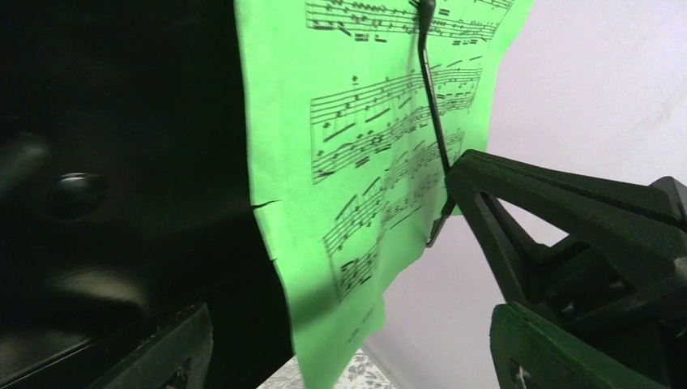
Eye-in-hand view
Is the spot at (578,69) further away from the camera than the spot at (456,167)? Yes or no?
yes

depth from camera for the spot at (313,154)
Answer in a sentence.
The z-distance from the camera to the spot at (313,154) is 9.7 cm.

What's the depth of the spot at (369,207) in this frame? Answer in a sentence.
The photo places the spot at (369,207) at a depth of 13.4 cm.

